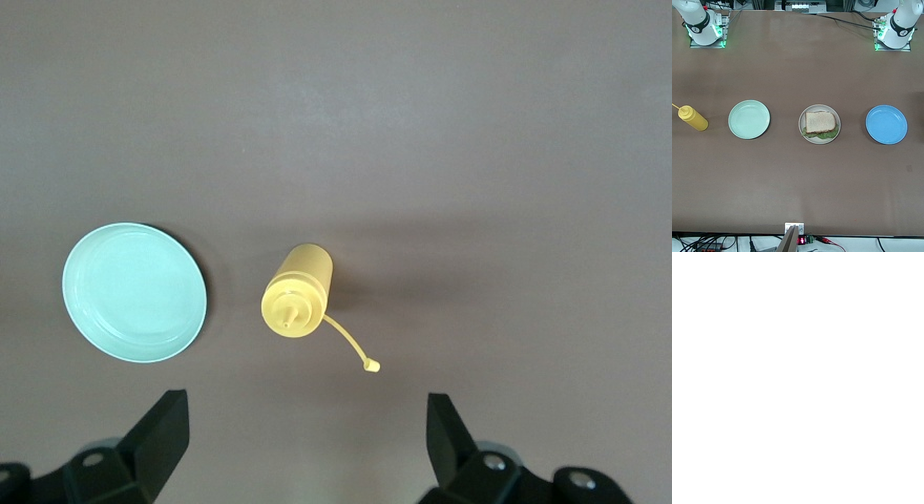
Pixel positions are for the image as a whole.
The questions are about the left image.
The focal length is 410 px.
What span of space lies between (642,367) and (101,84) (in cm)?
82.7

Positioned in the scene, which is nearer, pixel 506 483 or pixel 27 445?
pixel 506 483

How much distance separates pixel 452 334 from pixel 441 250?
12.3cm

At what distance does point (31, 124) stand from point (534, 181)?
65.7 centimetres

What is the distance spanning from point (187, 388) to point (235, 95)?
0.424m

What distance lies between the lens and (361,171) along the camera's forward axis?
1.717 ft

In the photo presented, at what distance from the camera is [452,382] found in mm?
586

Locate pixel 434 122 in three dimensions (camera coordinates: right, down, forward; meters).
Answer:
(0.119, -0.165, 0.506)

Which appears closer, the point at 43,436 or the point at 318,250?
the point at 318,250

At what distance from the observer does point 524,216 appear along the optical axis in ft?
1.734

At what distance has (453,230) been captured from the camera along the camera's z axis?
53.5 centimetres

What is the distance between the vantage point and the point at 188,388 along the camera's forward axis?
60.5cm

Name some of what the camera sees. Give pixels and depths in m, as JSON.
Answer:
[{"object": "mint green plate", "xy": [135, 292], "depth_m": 0.566}, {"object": "yellow squeeze bottle", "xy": [299, 292], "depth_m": 0.388}]

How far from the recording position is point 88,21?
0.496m

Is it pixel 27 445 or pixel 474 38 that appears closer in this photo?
pixel 474 38

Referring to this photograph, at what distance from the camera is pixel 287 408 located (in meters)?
0.606

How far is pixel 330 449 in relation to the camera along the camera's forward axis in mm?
620

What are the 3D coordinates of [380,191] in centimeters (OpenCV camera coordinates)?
(5.4, -8.1, 52.8)
